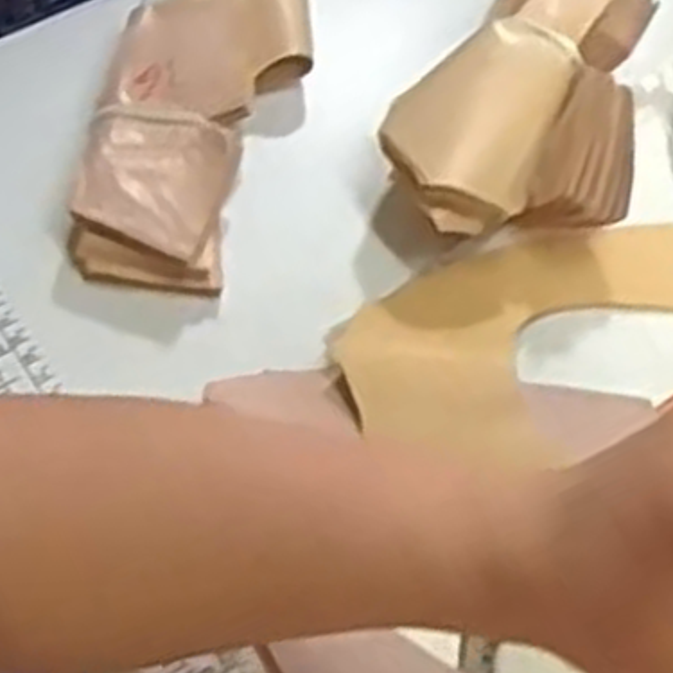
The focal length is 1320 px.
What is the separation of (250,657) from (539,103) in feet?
0.805

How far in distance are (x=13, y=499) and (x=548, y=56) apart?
294 mm

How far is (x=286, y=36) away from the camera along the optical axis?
57.9 centimetres

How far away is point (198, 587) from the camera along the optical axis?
1.238 feet

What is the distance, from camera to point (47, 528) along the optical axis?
37.1 centimetres

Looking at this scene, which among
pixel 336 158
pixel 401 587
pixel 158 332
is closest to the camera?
pixel 401 587

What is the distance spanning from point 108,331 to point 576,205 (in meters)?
0.194

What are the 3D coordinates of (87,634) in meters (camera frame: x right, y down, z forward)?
(-0.073, 0.086, 0.385)

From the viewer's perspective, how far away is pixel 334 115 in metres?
0.599

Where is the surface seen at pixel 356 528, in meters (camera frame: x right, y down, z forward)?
(0.005, 0.051, 0.355)

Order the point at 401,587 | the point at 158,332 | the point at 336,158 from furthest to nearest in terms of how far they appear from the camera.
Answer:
the point at 336,158 → the point at 158,332 → the point at 401,587

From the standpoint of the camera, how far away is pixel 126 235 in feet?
1.708

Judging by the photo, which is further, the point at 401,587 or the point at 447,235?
the point at 447,235

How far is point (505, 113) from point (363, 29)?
0.117 m

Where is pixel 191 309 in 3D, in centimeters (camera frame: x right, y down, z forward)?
(-5.9, -1.1, 53.1)

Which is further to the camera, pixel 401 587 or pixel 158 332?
pixel 158 332

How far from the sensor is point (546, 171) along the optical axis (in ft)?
1.740

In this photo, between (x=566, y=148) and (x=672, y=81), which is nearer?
(x=566, y=148)

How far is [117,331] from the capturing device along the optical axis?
0.525 m

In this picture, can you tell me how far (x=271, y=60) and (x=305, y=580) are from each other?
28.0 cm

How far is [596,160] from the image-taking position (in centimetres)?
53.4

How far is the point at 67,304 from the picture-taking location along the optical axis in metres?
0.529

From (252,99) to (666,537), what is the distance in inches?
12.73
